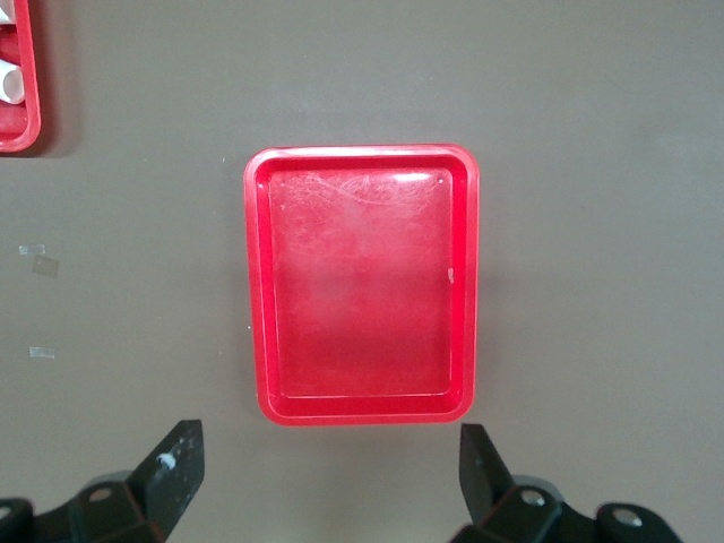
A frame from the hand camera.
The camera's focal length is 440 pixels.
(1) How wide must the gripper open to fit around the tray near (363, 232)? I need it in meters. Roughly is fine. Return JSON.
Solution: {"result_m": 0.27}
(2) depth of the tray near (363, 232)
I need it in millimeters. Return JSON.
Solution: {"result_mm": 531}
